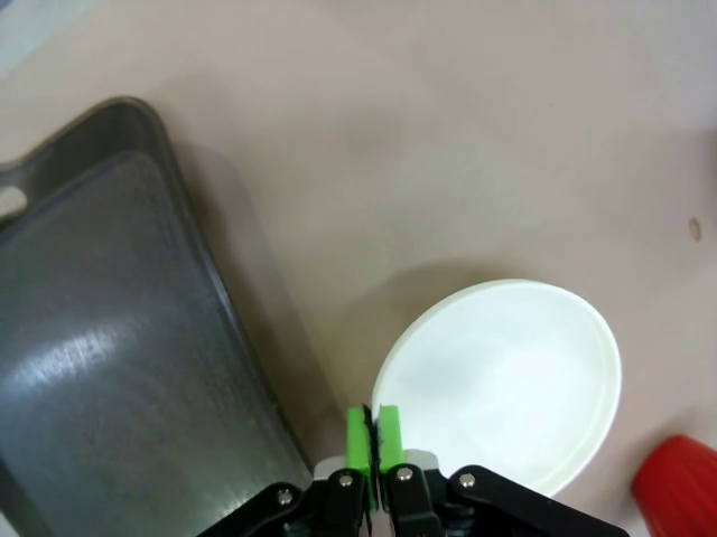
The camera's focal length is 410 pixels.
1. So how far is the white bowl located at (x=504, y=375) from the spot at pixel (x=399, y=442)?
Around 78 mm.
2. How far away does the white bowl located at (x=504, y=375) sit from the point where this was shot?
Around 176 mm.
3. How far apart, point to point, are the spot at pixel (x=202, y=207) and the spot at pixel (x=219, y=59)?
Around 71 mm.
4. How long would a straight line from the spot at pixel (x=673, y=508) to the spot at pixel (x=288, y=341) be?
Around 258 mm.
5. Give me the direct distance from the spot at pixel (x=202, y=163) to the spot at pixel (x=220, y=133).
Around 16 mm.
